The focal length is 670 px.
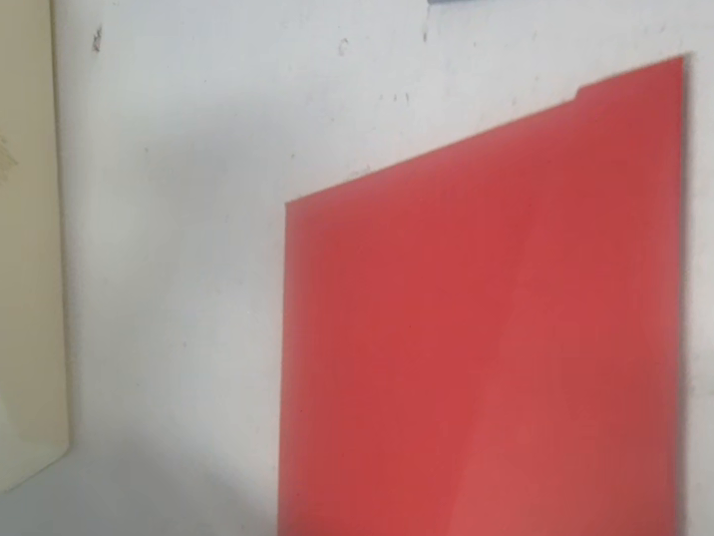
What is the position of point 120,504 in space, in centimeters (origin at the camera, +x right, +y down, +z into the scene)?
(-8.0, 7.8, 23.8)

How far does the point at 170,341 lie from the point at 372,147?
0.102 m

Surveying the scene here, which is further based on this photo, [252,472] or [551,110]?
[252,472]

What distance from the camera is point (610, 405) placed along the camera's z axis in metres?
0.099

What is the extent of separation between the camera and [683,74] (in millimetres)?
100

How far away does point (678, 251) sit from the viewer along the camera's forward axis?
0.095 metres

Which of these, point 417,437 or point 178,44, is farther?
point 178,44

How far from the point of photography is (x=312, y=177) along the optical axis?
0.574 feet

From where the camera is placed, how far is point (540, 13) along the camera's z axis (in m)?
0.125

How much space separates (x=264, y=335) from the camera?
0.599 feet

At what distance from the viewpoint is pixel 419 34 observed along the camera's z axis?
15.1cm

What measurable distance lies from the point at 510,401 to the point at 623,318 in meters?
0.025

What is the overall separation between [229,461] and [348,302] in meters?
0.063

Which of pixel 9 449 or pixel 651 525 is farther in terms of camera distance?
pixel 9 449

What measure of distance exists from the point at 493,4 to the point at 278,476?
11.0 cm

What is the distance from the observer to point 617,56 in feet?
0.363

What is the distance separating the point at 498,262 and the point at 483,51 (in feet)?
0.128

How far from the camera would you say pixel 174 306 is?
225 millimetres

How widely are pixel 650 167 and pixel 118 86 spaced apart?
0.228 metres

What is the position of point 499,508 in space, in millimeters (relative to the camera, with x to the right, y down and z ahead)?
(26, 40, 112)

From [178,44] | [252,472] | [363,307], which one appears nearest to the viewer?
[363,307]

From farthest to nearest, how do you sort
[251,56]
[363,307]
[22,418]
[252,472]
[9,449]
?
1. [9,449]
2. [22,418]
3. [251,56]
4. [252,472]
5. [363,307]

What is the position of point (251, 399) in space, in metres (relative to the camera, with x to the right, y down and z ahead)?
(-0.026, 0.034, 0.183)
